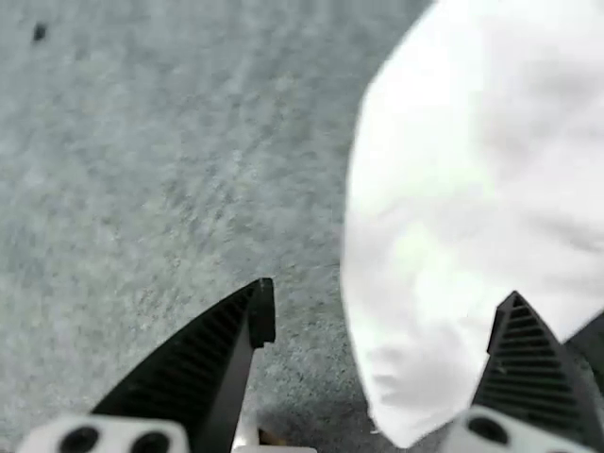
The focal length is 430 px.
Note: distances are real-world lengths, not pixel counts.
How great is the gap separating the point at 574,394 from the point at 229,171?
0.452ft

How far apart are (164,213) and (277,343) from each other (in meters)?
0.084

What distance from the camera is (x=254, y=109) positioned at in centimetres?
17.1

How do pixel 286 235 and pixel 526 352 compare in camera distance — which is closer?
pixel 526 352

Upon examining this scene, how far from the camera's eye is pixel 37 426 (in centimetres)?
23.4

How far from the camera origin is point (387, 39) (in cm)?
16.0

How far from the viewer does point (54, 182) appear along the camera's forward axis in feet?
0.597

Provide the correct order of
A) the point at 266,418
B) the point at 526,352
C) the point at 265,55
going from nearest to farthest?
the point at 526,352, the point at 265,55, the point at 266,418

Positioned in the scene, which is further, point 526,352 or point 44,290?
point 44,290

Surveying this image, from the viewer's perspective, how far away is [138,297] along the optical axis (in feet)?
0.664

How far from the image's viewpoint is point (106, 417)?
7.6 centimetres

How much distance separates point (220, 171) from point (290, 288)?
0.210ft

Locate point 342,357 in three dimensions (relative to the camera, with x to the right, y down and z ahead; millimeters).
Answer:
(26, 68, 216)

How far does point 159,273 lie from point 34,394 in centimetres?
10.5

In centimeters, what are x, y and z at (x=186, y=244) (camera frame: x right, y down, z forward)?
(-4.7, 1.1, 19.2)

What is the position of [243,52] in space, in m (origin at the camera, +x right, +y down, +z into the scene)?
(-0.018, -0.064, 0.163)

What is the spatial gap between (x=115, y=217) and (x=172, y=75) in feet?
0.217

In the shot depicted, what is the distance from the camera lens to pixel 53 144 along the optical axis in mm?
176

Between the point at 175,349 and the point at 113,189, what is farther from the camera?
the point at 113,189

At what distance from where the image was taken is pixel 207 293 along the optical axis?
201 mm

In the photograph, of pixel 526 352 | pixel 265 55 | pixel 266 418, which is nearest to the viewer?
pixel 526 352

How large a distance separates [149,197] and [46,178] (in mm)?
43

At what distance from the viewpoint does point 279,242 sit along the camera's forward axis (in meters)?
0.193
